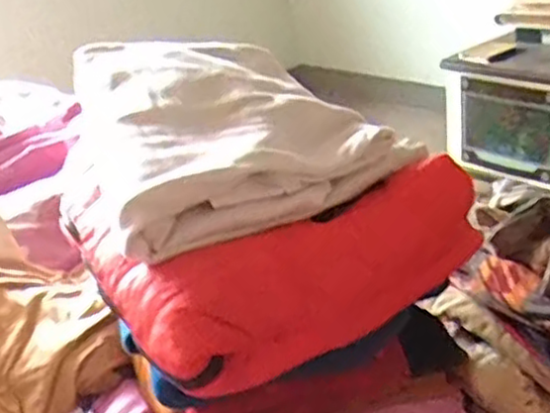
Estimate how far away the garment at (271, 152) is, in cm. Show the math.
Opposite edges: (89, 150), (427, 150)
Real span ≈ 25.1 cm
Span in pixels = 427 - 89 = 338 px
Focal length ≈ 710 px
Distance = focal length × real span / span in pixels = 710 × 25.1 / 338 = 52.7 cm
